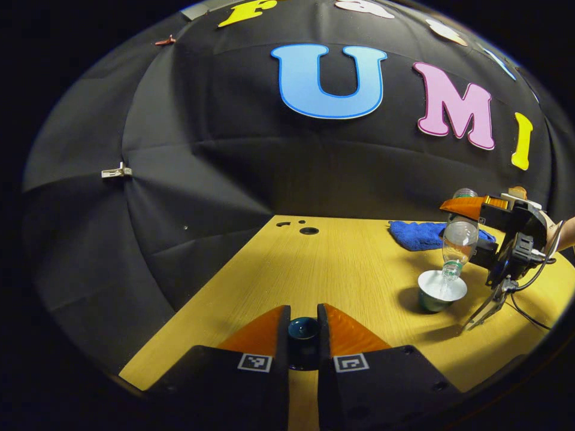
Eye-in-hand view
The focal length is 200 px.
1. Please tell me the depth of the wooden worktop @ column 335, row 270 as seen from the camera.
(A) 0.534 meters (B) 0.350 meters
B
2. Estimate depth: the teacup lid @ column 303, row 330.
(A) 0.109 meters (B) 0.054 meters
A
3. Say the depth of the blue cloth @ column 415, row 234.
(A) 0.419 meters (B) 2.470 meters (C) 1.367 meters (D) 0.757 meters
A
4. Find the depth of pixel column 166, row 109.
(A) 0.458 meters (B) 0.255 meters
A
5. Would you say pixel column 436, row 207 sits under 0.4 meters away from the camera?
(A) No (B) Yes
A
